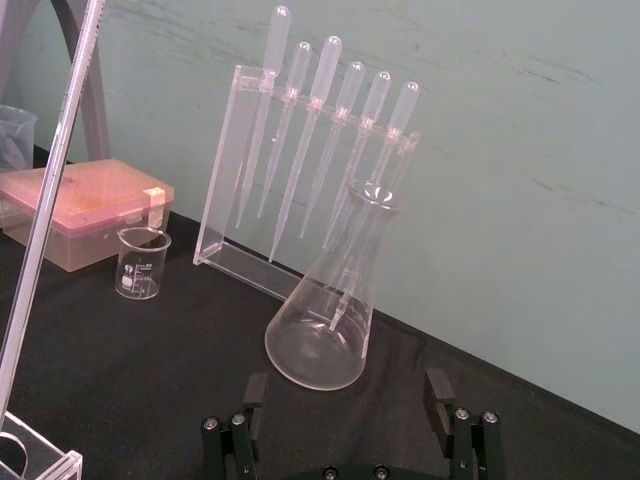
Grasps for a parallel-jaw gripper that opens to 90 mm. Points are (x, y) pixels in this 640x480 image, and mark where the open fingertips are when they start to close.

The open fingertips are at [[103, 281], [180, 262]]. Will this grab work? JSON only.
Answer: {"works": true}

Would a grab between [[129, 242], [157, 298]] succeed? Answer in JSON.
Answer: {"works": true}

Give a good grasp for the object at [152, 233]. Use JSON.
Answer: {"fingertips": [[100, 264], [179, 271]]}

